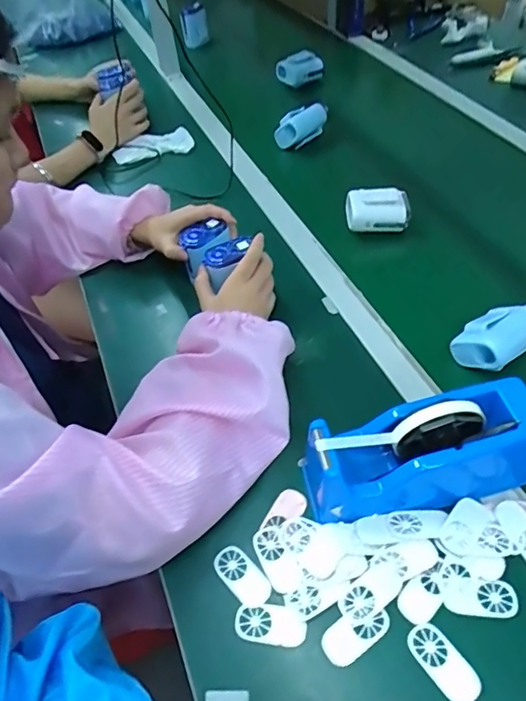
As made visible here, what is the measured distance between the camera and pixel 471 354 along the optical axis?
543mm

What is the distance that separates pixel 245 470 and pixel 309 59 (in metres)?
0.91

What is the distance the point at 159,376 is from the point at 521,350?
39.5 centimetres

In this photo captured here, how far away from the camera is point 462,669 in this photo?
15.14 inches

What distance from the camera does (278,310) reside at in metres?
0.62

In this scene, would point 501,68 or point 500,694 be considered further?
point 501,68

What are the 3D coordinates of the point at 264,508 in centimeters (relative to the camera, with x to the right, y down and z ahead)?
(0.2, 15.3, 48.2)

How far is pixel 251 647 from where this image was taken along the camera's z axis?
410mm

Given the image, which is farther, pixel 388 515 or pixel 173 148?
pixel 173 148

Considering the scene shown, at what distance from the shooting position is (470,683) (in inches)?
14.94

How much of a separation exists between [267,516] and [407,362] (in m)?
0.25

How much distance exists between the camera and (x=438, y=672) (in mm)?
386

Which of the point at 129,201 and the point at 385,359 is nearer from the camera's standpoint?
the point at 385,359

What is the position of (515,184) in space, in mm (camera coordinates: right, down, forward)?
(432, -283, 847)

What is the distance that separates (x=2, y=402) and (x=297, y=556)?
0.28 meters

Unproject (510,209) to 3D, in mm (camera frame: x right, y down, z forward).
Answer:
(417, -238, 837)

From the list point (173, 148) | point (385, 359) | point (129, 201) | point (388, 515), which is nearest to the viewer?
point (388, 515)

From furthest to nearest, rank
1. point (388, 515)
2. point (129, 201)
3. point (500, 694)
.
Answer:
point (129, 201)
point (388, 515)
point (500, 694)

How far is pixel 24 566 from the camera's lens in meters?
0.41

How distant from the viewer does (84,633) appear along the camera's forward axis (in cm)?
39.6

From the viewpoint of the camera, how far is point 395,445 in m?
0.43

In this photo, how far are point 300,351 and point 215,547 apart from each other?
24.4cm

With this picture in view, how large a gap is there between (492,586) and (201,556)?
253 mm
